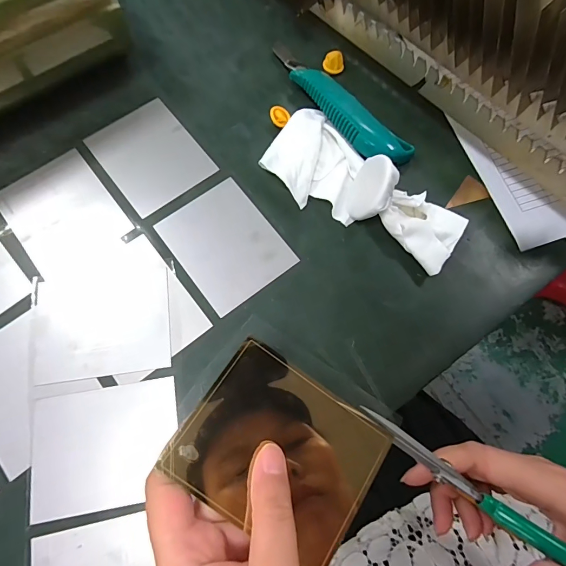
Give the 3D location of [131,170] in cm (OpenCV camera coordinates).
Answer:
(-13.3, -9.9, 32.5)

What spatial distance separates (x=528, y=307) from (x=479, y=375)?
251 millimetres

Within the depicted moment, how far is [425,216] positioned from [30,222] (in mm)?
333

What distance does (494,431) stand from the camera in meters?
0.934

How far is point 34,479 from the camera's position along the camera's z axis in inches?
10.00

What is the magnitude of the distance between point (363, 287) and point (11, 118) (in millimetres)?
339

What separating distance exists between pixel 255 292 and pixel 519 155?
0.246m

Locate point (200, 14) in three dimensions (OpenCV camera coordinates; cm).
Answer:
(-8.5, -27.8, 38.1)

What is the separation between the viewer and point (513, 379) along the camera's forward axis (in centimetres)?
96.4

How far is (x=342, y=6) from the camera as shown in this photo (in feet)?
1.072

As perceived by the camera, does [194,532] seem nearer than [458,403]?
Yes

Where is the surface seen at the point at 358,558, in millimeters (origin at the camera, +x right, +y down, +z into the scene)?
(64, 234, 305)

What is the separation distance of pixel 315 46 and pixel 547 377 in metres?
1.032

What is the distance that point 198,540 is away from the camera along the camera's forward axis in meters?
0.166

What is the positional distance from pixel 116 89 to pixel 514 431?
1116 millimetres

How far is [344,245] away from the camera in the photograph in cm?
30.7

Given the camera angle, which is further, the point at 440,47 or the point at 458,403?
the point at 458,403

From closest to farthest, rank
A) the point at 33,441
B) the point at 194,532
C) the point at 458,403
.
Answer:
1. the point at 194,532
2. the point at 33,441
3. the point at 458,403

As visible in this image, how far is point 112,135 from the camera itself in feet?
1.107

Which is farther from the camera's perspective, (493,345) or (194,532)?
(493,345)

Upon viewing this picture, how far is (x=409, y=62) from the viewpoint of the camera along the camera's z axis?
0.314 m

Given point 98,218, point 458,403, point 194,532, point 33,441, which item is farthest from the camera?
point 458,403

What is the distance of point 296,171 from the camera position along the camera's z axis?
1.010ft
